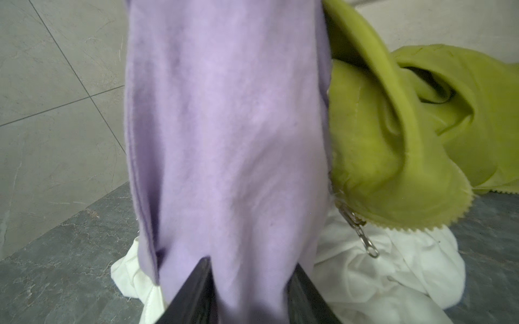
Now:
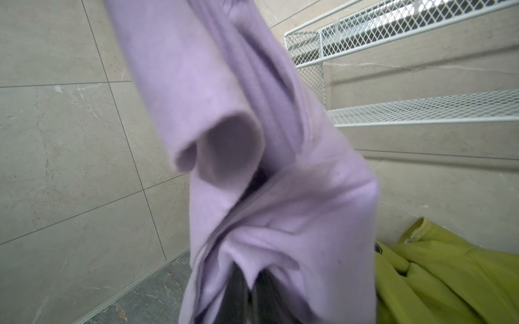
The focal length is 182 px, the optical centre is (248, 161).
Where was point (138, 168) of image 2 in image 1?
[74, 67]
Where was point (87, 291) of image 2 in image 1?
[56, 206]
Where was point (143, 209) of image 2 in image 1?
[97, 120]
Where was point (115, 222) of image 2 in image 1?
[63, 133]
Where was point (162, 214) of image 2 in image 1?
[122, 126]
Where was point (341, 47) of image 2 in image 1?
out of view
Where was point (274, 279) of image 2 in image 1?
moved
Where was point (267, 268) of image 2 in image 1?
moved
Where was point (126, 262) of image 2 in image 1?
[93, 177]
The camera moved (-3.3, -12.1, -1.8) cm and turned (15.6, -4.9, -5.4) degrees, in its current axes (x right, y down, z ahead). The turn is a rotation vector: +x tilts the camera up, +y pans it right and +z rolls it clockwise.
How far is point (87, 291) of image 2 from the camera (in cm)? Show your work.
Same point in image 1: (56, 206)
Lens distortion: small, but non-square pixels can throw off triangulation
Depth by eye ≈ 43.1 cm
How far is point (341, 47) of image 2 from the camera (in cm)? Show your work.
Same point in image 1: out of view, so can't triangulate
Depth by eye ≈ 30.0 cm
